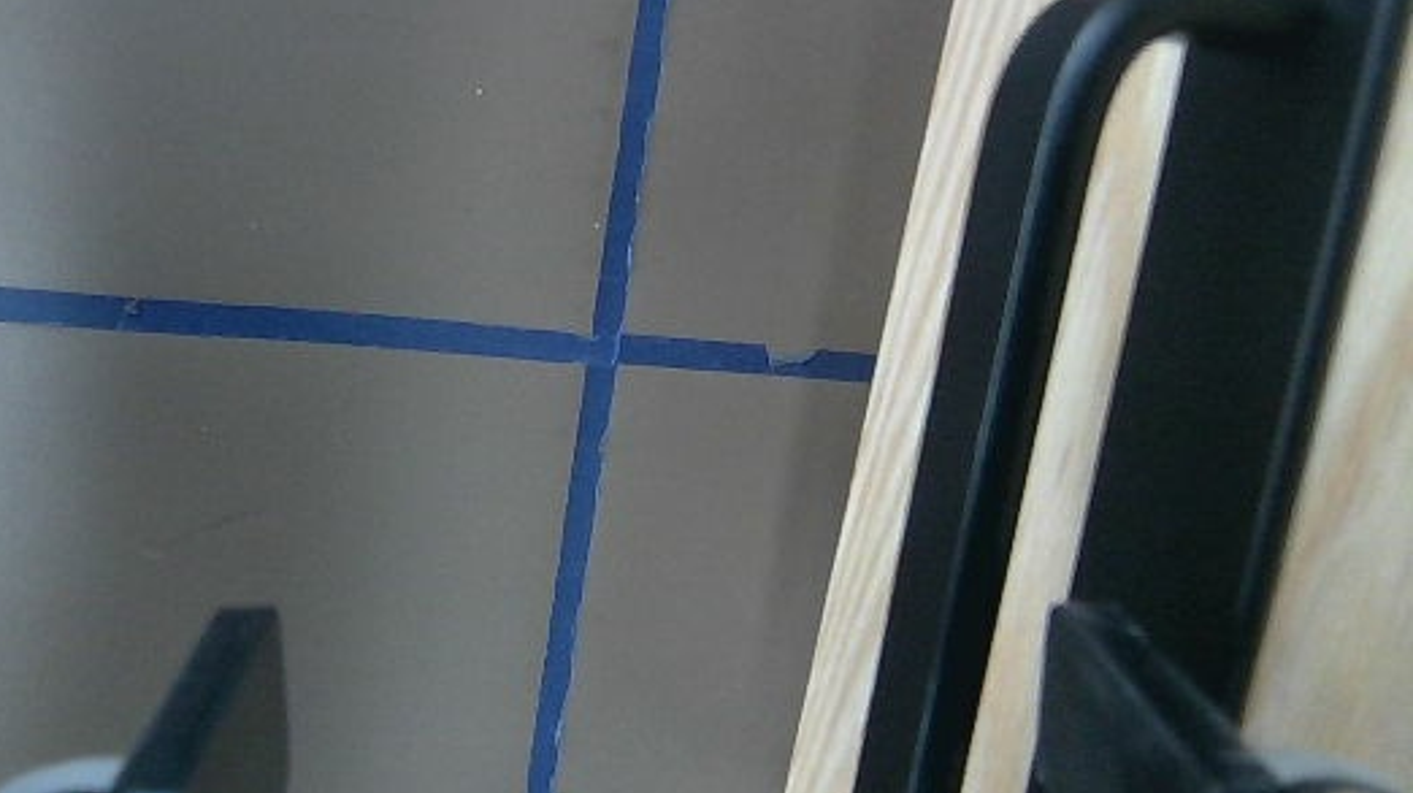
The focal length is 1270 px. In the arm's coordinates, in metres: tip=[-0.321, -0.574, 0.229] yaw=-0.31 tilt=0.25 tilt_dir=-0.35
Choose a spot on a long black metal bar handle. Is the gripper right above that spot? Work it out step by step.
Long black metal bar handle: pixel (1078, 47)
Spot straight below the gripper: (438, 309)
Gap right in the picture ≈ 0.037 m
Gap up in the picture ≈ 0.073 m
Picture right, in the arm's axes = (cos(yaw), sin(yaw)) = (cos(-0.31), sin(-0.31)) = (0.952, -0.305)
Picture up, in the arm's axes = (-sin(yaw), cos(yaw)) = (0.305, 0.952)
Move = gap right × picture right + gap up × picture up = 0.037 × (0.952, -0.305) + 0.073 × (0.305, 0.952) = (0.057, 0.058) m
Target = tip + move = (-0.321, -0.574) + (0.057, 0.058) = (-0.264, -0.516) m
Distance to move = √(0.057² + 0.058²) = 0.081 m
Lined up (within 0.02 m)? 0.081 ≥ 0.02, so no
